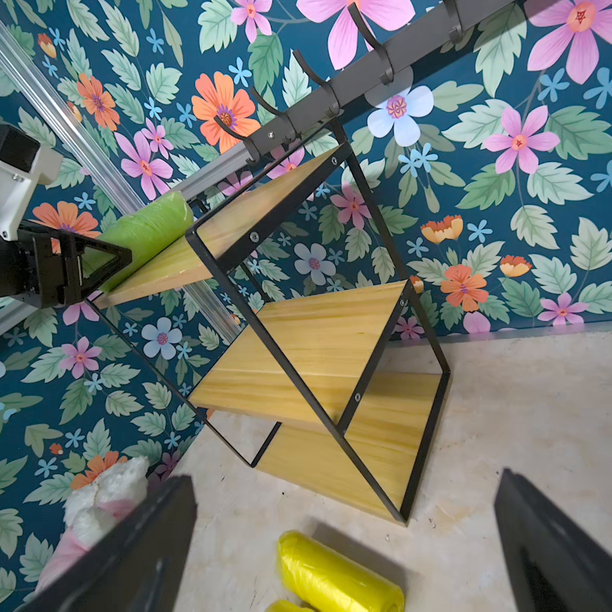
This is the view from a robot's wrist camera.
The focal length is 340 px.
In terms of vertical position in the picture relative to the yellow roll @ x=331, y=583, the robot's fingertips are further up.
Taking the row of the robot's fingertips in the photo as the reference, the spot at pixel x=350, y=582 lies below it.
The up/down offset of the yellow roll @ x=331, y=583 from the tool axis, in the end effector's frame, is 29.4 centimeters down.
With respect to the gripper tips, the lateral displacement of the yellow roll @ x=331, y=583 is 0.6 centimeters left.
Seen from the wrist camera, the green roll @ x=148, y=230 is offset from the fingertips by 20.2 centimeters left.
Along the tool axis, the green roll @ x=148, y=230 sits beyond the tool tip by 28.9 centimeters.
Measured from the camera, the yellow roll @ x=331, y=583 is 33.4 centimeters away.
